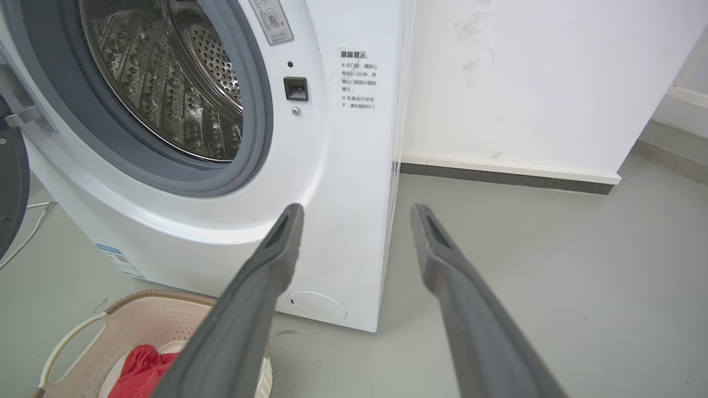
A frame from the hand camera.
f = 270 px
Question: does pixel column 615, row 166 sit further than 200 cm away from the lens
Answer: nope

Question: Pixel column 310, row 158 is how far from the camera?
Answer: 31 cm

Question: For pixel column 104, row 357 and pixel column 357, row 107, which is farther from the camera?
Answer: pixel column 104, row 357

